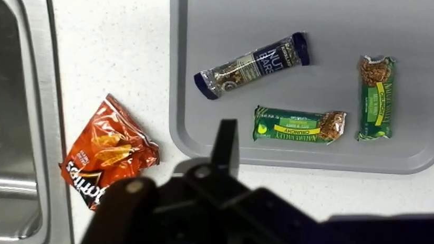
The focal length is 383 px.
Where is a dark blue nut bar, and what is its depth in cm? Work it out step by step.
Pixel: (255, 64)
Endpoints: (197, 88), (307, 46)
Apparent size = √((307 − 197)² + (88 − 46)²) = 118 px
Real size ≈ 16.2 cm
Depth = focal length × real size / apparent size = 383 × 16.2 / 118 = 52.6 cm
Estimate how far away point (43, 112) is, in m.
0.55
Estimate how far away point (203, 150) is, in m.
0.58
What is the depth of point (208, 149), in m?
0.58
